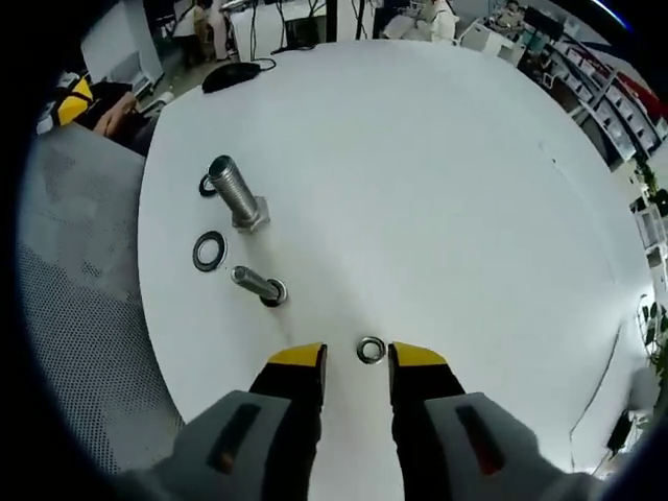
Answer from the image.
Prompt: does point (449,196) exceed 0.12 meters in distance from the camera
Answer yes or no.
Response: Yes.

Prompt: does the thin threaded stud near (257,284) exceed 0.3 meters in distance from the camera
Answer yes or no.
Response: No.

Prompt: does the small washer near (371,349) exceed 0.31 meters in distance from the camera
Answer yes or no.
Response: No.

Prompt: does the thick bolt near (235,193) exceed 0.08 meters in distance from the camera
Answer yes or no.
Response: Yes.

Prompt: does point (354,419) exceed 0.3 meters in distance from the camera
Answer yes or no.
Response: No.

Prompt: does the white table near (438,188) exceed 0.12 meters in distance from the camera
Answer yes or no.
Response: Yes.

